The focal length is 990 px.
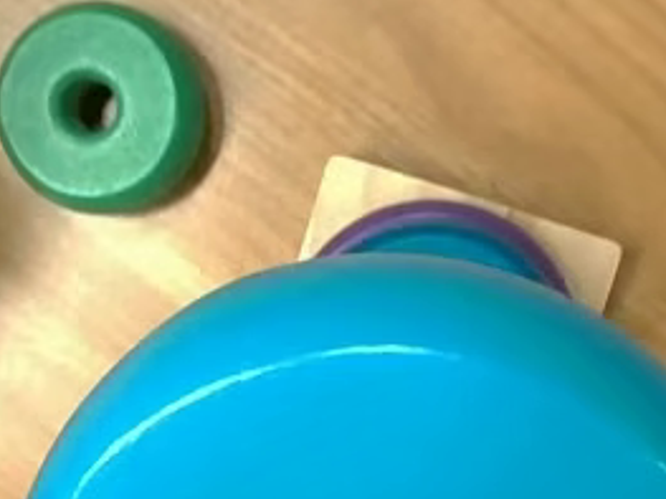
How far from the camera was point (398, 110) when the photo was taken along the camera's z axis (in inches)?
11.33

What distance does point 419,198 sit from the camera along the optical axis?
264mm

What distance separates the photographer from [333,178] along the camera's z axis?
0.899ft

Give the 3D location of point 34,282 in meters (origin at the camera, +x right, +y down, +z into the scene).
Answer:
(-0.089, 0.010, 0.301)

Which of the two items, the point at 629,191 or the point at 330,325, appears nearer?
the point at 330,325

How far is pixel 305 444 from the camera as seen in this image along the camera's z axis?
2.63 inches

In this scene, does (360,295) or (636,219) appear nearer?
(360,295)

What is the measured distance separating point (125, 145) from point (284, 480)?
220 millimetres

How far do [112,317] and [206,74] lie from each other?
7.7cm

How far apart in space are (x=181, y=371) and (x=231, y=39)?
234mm

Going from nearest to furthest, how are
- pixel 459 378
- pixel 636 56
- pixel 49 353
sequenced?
pixel 459 378, pixel 636 56, pixel 49 353

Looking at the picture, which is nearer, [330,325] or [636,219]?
[330,325]

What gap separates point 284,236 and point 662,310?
4.42 inches

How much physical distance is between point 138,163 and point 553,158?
0.12 m

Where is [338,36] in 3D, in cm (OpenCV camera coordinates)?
(0.2, -6.0, 28.9)

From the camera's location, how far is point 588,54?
282mm

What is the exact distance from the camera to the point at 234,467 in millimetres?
68

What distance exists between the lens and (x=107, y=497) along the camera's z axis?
0.07 metres

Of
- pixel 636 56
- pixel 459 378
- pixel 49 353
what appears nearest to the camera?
pixel 459 378

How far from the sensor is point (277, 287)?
0.248ft

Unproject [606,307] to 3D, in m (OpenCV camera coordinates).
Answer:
(0.080, 0.017, 0.282)

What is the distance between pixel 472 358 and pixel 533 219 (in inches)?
8.04

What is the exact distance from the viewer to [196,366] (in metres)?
0.07
